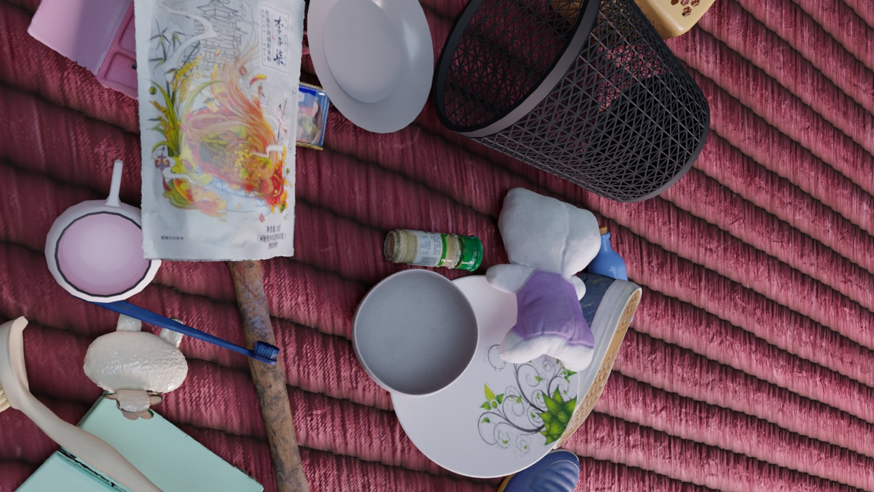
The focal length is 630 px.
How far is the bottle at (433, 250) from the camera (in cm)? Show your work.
Edges: (384, 245), (483, 254)
Actual size across the line of sight ≈ 11.2 cm
Size in pixels = sqrt((483 - 384)^2 + (254 - 245)^2) = 99 px
Distance from the camera = focal length * actual size / size in pixels = 630 * 11.2 / 99 = 71.3 cm
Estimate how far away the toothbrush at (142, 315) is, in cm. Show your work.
Edges: (90, 301), (276, 363)
Actual size across the line of sight ≈ 18.2 cm
Size in pixels = sqrt((276 - 90)^2 + (363 - 301)^2) = 196 px
Distance from the camera = focal length * actual size / size in pixels = 630 * 18.2 / 196 = 58.5 cm
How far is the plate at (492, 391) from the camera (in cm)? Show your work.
Edges: (514, 296), (427, 457)
Actual size across the line of sight ≈ 21.5 cm
Size in pixels = sqrt((514 - 427)^2 + (457 - 296)^2) = 183 px
Distance from the camera = focal length * actual size / size in pixels = 630 * 21.5 / 183 = 74.0 cm
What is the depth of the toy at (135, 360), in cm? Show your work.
Edges: (107, 397), (173, 330)
Actual size across the line of sight ≈ 8.5 cm
Size in pixels = sqrt((173 - 107)^2 + (397 - 330)^2) = 94 px
Distance from the camera = focal length * actual size / size in pixels = 630 * 8.5 / 94 = 57.0 cm
